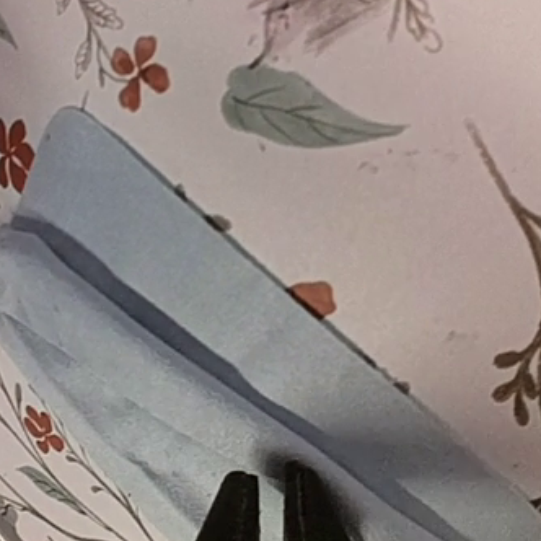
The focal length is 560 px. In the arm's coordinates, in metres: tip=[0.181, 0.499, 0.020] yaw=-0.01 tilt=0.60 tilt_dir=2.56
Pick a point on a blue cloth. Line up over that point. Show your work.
Blue cloth: pixel (173, 356)
Going straight down, the gripper lands at: (292, 467)
Offset right in the picture ≈ -0.027 m
Offset up in the picture ≈ 0.020 m
Picture right, in the arm's axes = (cos(yaw), sin(yaw)) = (cos(-0.01), sin(-0.01)) = (1.000, -0.010)
Picture up, in the arm's axes = (-sin(yaw), cos(yaw)) = (0.010, 1.000)
Move = offset right · picture right + offset up · picture up = -0.027 · (1.000, -0.010) + 0.020 · (0.010, 1.000) = (-0.027, 0.020) m
Goal = tip + move = (0.181, 0.499) + (-0.027, 0.020) = (0.154, 0.519) m
Length of the move = √((-0.027)² + 0.020²) = 0.034 m
Lined up to begin with (within 0.02 m)? 0.034 ≥ 0.02, so no
